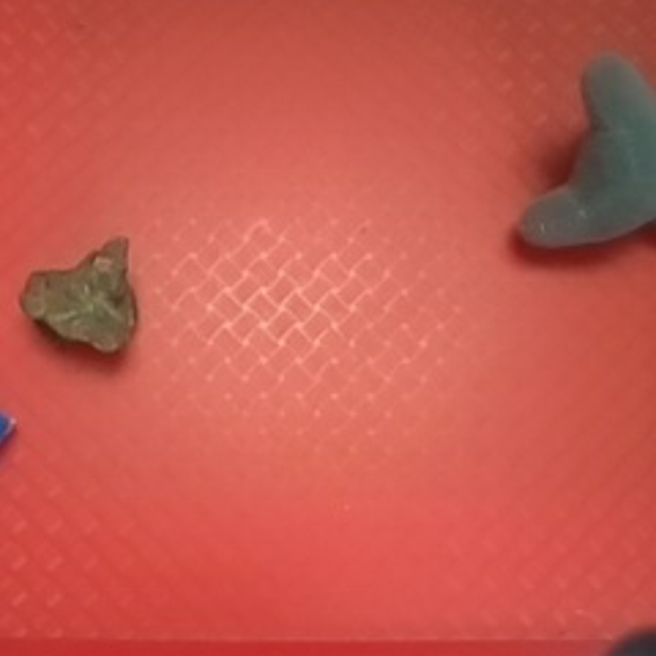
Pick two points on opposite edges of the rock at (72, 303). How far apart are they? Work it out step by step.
Actual size ≈ 3.2 cm
Edge pixels: (26, 311), (131, 294)
Size in the image = √((131 - 26)² + (311 - 294)²) = 106 px
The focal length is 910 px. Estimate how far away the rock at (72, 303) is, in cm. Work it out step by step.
Depth = focal length × actual size / size in the image = 910 × 3.2 / 106 = 27.5 cm
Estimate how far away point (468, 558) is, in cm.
29.2
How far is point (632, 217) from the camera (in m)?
0.270
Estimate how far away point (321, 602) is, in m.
0.291
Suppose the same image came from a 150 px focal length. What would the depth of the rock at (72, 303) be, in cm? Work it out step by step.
Depth = focal length × actual size / size in the image = 150 × 3.2 / 106 = 4.5 cm
